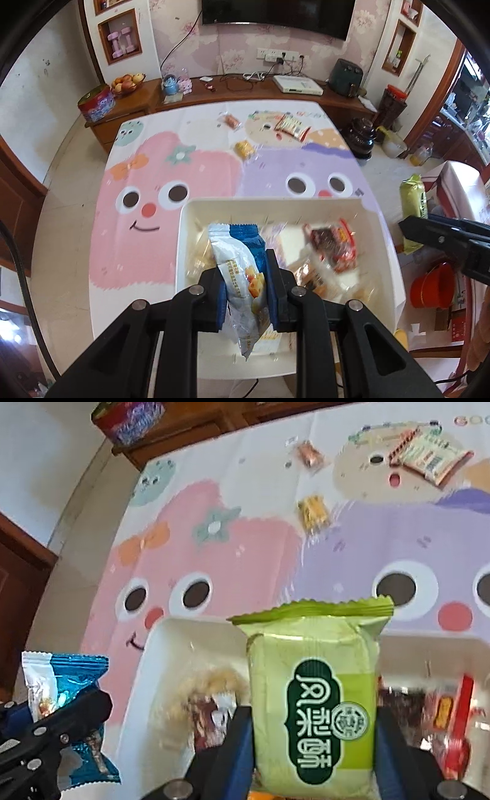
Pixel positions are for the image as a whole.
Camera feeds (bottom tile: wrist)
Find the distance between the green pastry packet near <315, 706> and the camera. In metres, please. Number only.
0.107
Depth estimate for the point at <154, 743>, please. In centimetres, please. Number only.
35.6
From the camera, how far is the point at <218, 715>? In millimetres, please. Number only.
324
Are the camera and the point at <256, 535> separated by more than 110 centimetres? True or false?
false
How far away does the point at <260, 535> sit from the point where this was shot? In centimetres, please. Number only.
47.3
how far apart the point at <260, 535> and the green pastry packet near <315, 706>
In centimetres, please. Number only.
38.2
